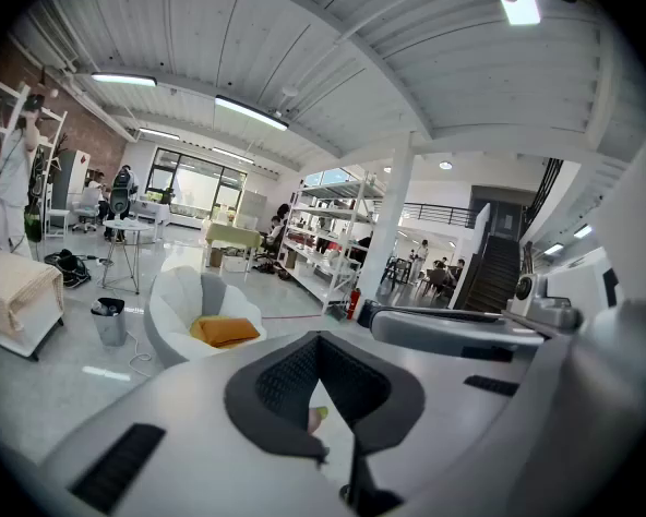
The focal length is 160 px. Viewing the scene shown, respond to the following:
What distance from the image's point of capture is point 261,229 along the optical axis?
5.925 m

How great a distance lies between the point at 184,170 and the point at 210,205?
153.1 cm

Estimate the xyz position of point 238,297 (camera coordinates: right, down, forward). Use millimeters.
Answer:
(-695, 325, 1253)

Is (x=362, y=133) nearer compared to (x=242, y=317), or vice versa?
(x=242, y=317)

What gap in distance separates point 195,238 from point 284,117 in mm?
3811

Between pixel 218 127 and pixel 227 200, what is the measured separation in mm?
2646

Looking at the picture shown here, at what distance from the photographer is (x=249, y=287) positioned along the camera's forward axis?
2.285 m

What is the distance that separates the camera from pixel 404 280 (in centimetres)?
506.5

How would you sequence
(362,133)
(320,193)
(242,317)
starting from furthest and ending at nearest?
(320,193) > (362,133) > (242,317)

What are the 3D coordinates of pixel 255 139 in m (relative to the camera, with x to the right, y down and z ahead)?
(-1.633, -2.937, 3.316)

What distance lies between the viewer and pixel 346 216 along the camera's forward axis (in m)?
2.668

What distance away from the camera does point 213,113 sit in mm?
2284

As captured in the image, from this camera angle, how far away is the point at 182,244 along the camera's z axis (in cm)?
302.7

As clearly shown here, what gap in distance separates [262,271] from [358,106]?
3190mm

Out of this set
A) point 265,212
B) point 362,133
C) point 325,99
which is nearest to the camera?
point 325,99

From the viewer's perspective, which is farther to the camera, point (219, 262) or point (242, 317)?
point (219, 262)

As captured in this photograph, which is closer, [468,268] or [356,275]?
[356,275]

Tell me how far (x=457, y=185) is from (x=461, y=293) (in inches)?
220.15

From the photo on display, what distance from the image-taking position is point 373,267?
223.3 cm

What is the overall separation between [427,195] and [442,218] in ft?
4.189

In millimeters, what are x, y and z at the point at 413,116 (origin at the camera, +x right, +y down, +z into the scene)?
(1082, -1670, 1437)

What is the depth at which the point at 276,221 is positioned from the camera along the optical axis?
3.649m

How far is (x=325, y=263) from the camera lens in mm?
2498
